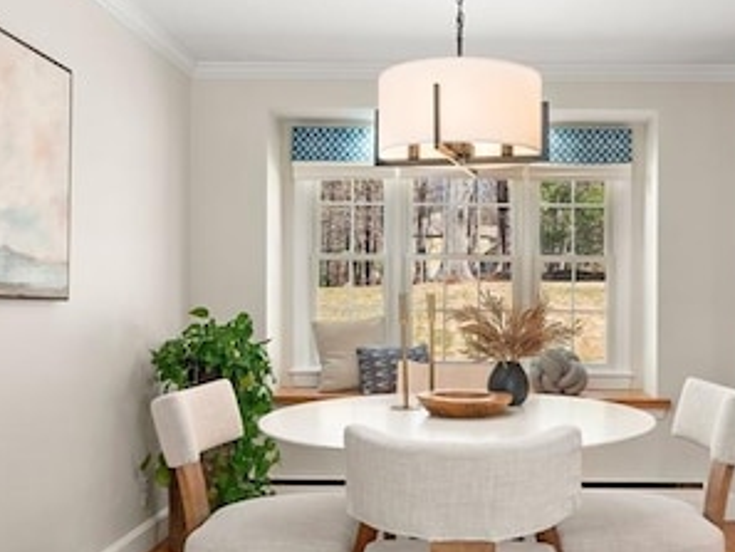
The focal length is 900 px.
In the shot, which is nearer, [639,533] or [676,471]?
[639,533]

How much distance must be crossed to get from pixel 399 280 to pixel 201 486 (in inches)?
110

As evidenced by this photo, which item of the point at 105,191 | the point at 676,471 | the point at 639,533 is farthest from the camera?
the point at 676,471

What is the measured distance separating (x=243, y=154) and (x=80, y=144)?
1454 millimetres

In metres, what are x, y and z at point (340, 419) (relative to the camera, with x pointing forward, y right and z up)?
(2.53, -0.07, -0.41)

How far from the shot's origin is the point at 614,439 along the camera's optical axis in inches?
85.2

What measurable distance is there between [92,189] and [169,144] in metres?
1.01

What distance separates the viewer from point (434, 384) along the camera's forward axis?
2927 mm

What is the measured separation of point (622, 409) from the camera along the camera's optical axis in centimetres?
272

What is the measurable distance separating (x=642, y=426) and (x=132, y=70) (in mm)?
2743

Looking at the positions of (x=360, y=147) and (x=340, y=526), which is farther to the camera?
(x=360, y=147)

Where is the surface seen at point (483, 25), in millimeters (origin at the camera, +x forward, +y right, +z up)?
(4122, 534, 1124)

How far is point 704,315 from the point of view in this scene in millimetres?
4582

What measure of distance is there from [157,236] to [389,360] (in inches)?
53.6

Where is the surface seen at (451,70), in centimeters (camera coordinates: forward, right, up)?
(244, 23, 55)

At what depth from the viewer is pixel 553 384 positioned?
173 inches

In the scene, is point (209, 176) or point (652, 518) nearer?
point (652, 518)

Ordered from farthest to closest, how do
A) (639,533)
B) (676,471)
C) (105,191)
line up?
1. (676,471)
2. (105,191)
3. (639,533)

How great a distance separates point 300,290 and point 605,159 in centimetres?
189

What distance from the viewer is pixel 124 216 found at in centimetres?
393

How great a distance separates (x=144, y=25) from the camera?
4.12 m

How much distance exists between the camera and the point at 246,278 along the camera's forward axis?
486 cm

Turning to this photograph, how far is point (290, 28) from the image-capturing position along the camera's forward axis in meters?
4.21
